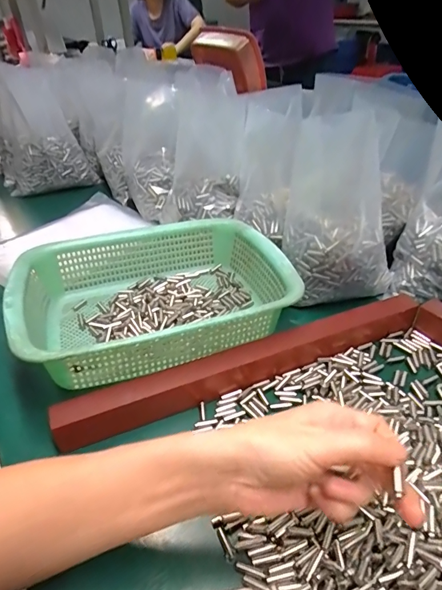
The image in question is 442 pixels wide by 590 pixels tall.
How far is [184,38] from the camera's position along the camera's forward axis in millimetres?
2000

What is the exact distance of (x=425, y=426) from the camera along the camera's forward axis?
0.357 meters

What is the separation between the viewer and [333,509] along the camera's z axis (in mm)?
235

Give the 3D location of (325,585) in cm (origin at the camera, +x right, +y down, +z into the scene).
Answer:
(6.9, 19.2, 26.1)

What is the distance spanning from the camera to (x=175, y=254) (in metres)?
0.556

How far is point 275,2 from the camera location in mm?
1440

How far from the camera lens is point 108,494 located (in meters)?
0.237

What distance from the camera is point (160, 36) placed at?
2.082 metres

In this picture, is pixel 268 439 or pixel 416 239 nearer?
pixel 268 439

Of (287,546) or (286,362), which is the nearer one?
(287,546)

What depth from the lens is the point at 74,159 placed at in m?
0.800

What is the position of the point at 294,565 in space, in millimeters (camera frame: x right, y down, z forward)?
(51, 186, 272)

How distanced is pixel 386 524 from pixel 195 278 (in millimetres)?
362

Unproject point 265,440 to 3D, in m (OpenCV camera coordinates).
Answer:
(0.025, 0.082, 0.224)

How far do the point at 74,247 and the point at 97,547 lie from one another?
35.2 cm

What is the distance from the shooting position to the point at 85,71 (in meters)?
0.869

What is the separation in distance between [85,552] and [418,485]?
241 millimetres

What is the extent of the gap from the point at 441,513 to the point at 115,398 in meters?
0.269

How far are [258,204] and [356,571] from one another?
43.3 centimetres

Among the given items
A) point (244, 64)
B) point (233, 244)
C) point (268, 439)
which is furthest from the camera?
point (244, 64)

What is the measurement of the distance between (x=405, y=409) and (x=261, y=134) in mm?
368

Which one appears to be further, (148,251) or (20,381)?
(148,251)

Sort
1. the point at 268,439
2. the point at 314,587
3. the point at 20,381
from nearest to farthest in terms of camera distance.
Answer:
the point at 268,439
the point at 314,587
the point at 20,381
